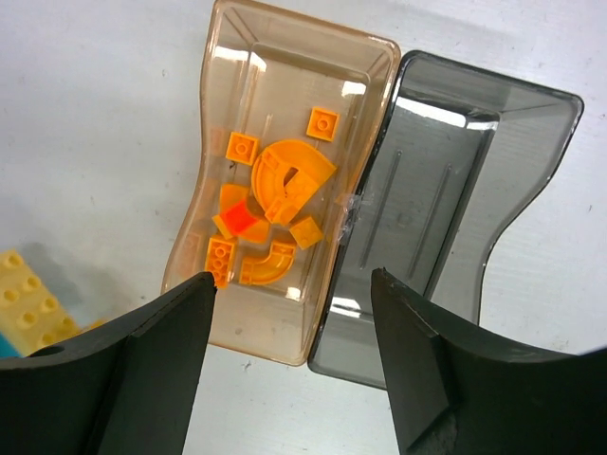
Where does the amber box located at column 248, row 327 sit laterally compared with the fingertips? -> left by 3.4 centimetres
Find the depth of the amber box located at column 248, row 327. -> 26.2 centimetres
Compared with the jaws, is the yellow brick located at column 24, row 295 on the left or the right? -> left
Let me know the depth of the yellow brick located at column 24, row 295. -> 21.7 centimetres
How much farther forward along the tool axis is the dark grey box located at column 446, row 218 than the fingertips? -> 7.5 centimetres
